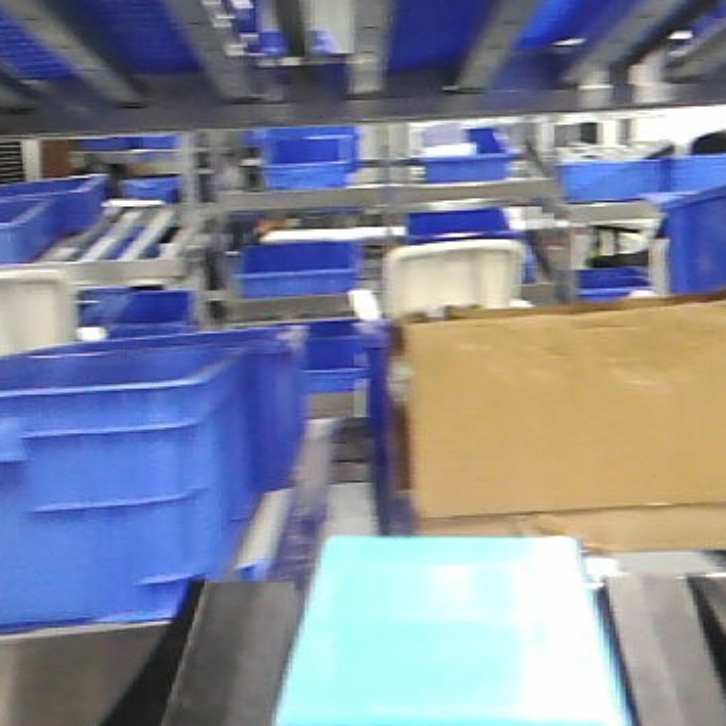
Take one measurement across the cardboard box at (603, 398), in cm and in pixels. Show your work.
True span ≈ 18.4 cm
Endpoints: (602, 306), (606, 549)
Span in the image = sqrt((606 - 602)^2 + (549 - 306)^2) = 243 px
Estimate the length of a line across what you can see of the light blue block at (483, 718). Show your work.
True span ≈ 3.0 cm
Endpoints: (277, 718), (628, 718)
Span in the image = 628 - 277 = 351 px
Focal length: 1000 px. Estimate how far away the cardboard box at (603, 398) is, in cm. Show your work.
Distance = focal length * true span / span in the image = 1000 * 18.4 / 243 = 75.7 cm
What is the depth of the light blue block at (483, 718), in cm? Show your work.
Distance = focal length * true span / span in the image = 1000 * 3.0 / 351 = 8.5 cm
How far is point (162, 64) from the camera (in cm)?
127.1
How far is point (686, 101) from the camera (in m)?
1.315
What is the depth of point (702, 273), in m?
1.241
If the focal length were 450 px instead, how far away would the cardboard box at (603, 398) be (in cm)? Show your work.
Distance = focal length * true span / span in the image = 450 * 18.4 / 243 = 34.1 cm
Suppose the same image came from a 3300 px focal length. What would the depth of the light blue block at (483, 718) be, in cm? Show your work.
Distance = focal length * true span / span in the image = 3300 * 3.0 / 351 = 28.2 cm
